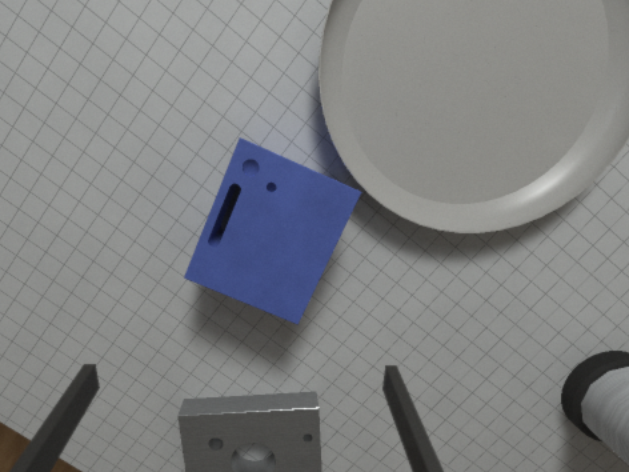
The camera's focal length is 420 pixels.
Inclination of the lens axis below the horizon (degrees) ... 78
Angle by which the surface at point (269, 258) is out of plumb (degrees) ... 90
